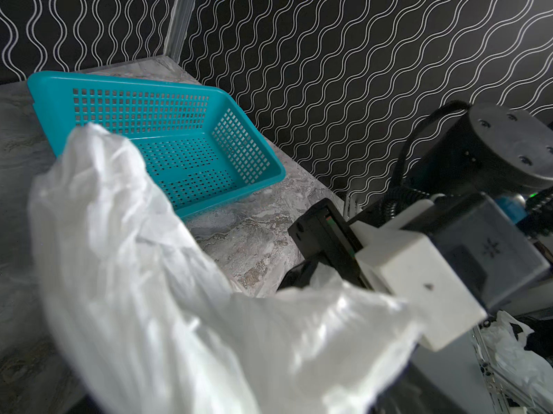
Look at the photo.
(1) Estimate depth: the point at 132,107. Use centimetres.
Solution: Judging by eye, the point at 132,107 is 40.4 cm from the camera.
(2) Between the point at 23,44 and the point at 18,202, what's the distance in centimetres?
Solution: Taking depth into account, the point at 23,44 and the point at 18,202 are 28.6 cm apart.
(3) Check: the point at 251,72 nearer than 110 cm to camera?
Solution: Yes.
(4) What's the length of the vector from the point at 434,306 to the point at 251,72 in centimetres?
Solution: The distance separating the point at 434,306 and the point at 251,72 is roughly 75.4 cm.
